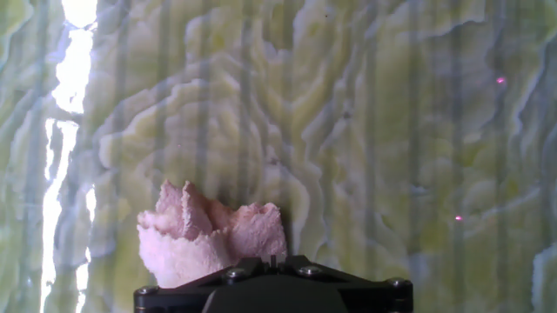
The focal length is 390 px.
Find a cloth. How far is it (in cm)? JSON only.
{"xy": [209, 239], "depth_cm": 29.1}
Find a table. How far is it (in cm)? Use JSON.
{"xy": [392, 130], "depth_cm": 36.9}
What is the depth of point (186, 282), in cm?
29.2
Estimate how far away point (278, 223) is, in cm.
34.6
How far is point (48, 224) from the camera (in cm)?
36.7
